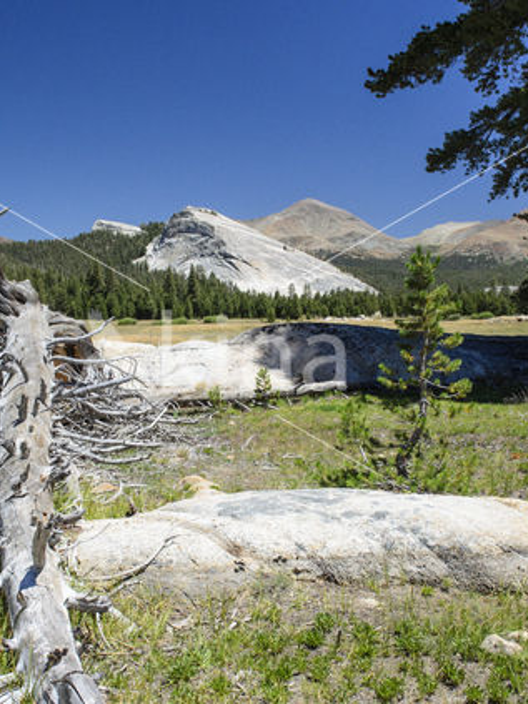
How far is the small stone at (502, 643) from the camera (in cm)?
346.5
